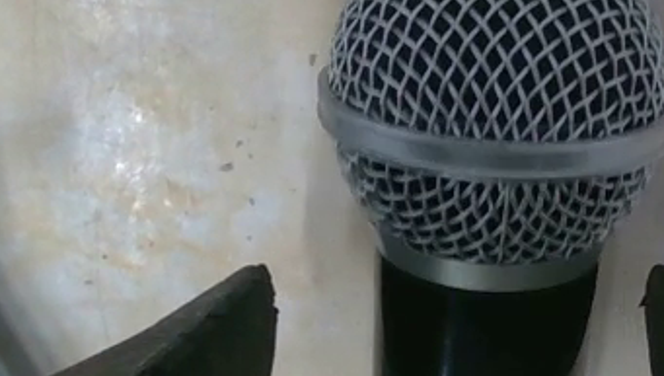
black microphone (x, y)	(499, 102)
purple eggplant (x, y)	purple eggplant not visible
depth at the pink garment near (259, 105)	no pink garment in view
